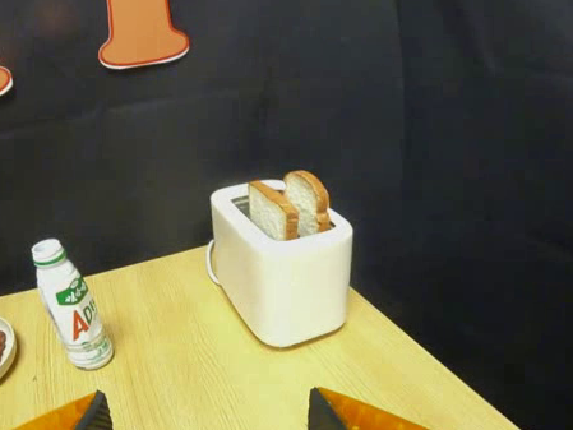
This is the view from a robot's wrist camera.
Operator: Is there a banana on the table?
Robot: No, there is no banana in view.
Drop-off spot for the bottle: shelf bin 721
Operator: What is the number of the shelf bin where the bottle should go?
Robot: Bin 721
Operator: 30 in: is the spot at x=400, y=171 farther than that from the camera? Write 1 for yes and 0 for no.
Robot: 1
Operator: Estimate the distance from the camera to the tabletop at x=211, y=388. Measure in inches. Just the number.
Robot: 16.7
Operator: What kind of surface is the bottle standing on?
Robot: A light wood-look tabletop
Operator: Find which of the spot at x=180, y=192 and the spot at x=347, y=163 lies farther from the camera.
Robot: spot at x=347, y=163
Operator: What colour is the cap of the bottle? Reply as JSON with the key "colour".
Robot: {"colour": "white"}
